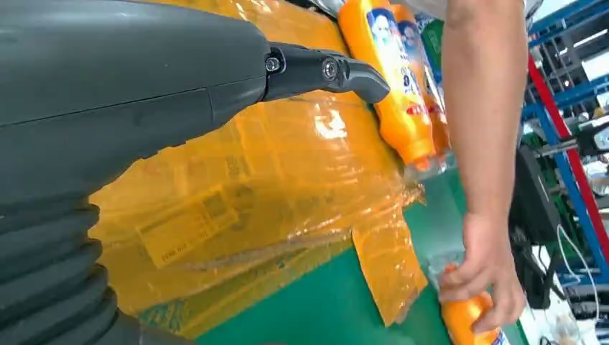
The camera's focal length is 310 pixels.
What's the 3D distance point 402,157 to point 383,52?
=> About 154 mm apart.
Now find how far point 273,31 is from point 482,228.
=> My estimate is 346 mm.
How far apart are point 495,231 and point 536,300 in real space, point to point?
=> Roughly 465 mm in a straight line.
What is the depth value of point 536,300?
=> I'd say 678 mm.
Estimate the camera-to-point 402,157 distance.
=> It's roughly 463 mm from the lens.
